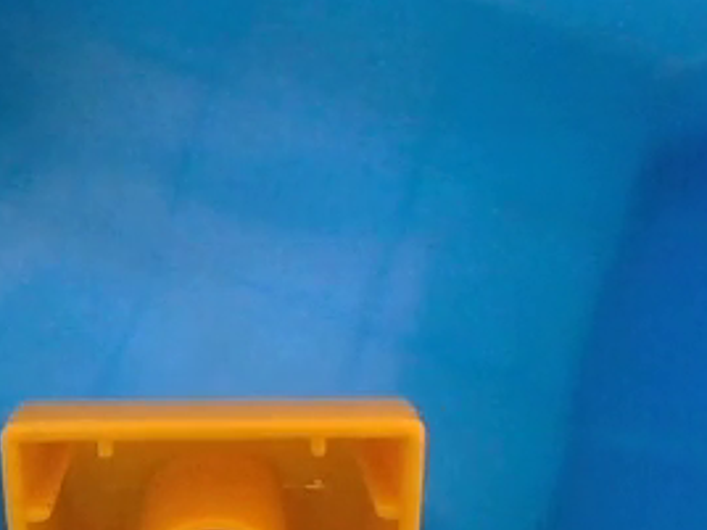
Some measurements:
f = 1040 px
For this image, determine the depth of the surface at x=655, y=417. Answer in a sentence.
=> The distance between the lens and the surface at x=655, y=417 is 18.4 centimetres.
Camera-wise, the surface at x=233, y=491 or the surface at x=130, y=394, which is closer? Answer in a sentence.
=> Of the surface at x=130, y=394 and the surface at x=233, y=491, the one nearer the lens is the surface at x=233, y=491.
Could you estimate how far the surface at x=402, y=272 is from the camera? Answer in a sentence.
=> The surface at x=402, y=272 is at a depth of 18.8 centimetres.
